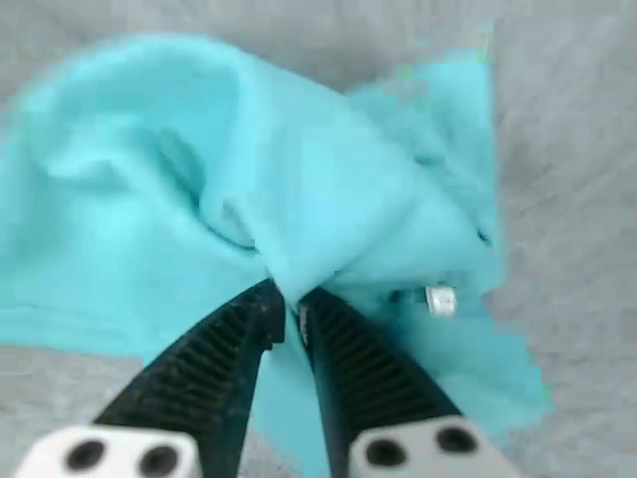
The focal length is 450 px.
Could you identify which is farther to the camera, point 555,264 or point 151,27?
point 555,264

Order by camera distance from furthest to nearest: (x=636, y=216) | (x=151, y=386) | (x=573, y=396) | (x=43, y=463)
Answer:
(x=573, y=396)
(x=636, y=216)
(x=151, y=386)
(x=43, y=463)

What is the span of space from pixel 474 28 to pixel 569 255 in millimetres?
106

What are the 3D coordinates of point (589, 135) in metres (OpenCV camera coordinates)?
(0.110, -0.039, 0.181)

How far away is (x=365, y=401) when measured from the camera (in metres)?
0.09

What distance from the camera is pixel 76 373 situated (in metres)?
0.22

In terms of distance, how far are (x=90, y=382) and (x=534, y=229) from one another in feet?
0.71

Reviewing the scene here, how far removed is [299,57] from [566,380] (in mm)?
200

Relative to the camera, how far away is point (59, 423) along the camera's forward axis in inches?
8.81

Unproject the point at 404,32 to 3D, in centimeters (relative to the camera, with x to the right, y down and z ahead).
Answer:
(3.3, -7.3, 16.5)

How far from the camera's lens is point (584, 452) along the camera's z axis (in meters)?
0.24

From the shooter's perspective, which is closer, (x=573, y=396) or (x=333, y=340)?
(x=333, y=340)

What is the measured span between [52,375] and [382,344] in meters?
0.18

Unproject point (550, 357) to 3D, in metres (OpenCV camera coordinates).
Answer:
(0.115, 0.060, 0.220)

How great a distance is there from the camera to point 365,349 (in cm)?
10.3

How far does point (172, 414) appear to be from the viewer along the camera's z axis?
0.08m

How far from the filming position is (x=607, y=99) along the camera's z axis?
0.18 m

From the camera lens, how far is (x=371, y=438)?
74mm

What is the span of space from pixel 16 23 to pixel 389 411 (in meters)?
0.18

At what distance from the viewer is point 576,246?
7.84 inches

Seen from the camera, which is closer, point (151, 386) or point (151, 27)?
point (151, 386)

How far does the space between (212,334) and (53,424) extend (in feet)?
0.57

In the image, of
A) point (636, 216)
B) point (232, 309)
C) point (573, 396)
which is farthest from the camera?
point (573, 396)
